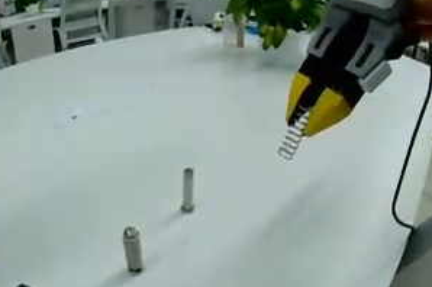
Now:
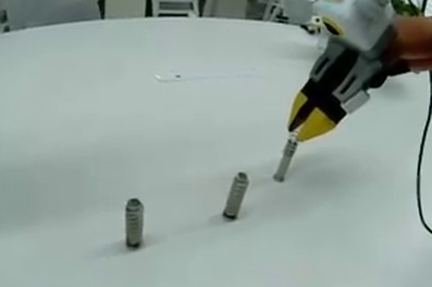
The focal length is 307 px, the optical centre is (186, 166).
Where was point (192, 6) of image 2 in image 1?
[99, 29]
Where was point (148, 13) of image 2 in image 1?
[58, 47]
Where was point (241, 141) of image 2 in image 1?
[146, 171]
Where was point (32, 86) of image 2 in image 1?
out of view
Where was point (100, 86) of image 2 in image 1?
[1, 144]
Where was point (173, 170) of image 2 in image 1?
[76, 224]
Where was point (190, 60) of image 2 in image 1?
[90, 91]
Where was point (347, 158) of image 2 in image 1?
[266, 158]
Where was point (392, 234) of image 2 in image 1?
[331, 230]
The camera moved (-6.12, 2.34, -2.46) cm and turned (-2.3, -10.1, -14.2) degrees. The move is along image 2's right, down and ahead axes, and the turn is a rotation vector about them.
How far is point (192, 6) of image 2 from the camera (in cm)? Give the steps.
Match in image 1: (99, 29)
Lens distortion: too large to triangulate
Estimated depth ≈ 292.0 cm
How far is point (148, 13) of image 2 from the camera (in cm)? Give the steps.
Match in image 1: (58, 47)
Lens distortion: too large to triangulate
Estimated depth ≈ 283.7 cm
